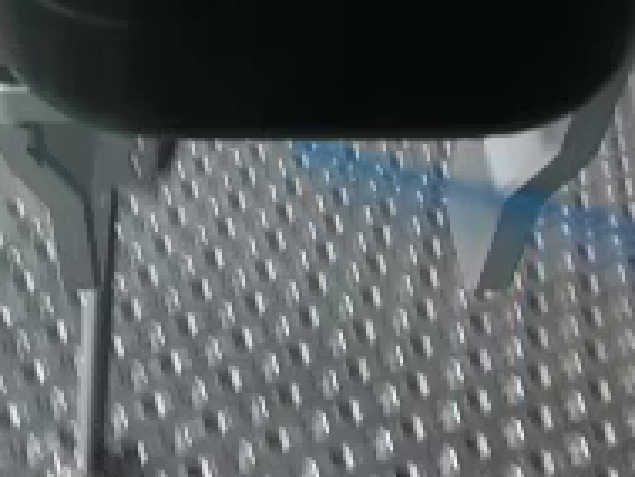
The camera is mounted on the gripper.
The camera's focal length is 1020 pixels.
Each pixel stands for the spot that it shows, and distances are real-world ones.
- Kindly provide the distance between the spot at <199, 398> and the spot at <267, 431>.
- ~1.0 inches
- Find the distance between the spot at <603, 324> and the camera.
- ~15.5 inches
- If you measured from the camera, how much farther would the spot at <394, 179> be than the spot at <199, 398>?
- ~4.8 inches
- Say how far the spot at <576, 428> is from the spot at <394, 179>.
- ~5.7 inches
- distance from camera to the spot at <576, 428>?
- ~13.7 inches
- For the log: distance between the spot at <603, 324> and the spot at <82, 468>?
- ~8.1 inches
- From where the camera stands, is the spot at <82, 468> or the spot at <438, 408> closer?
- the spot at <82, 468>
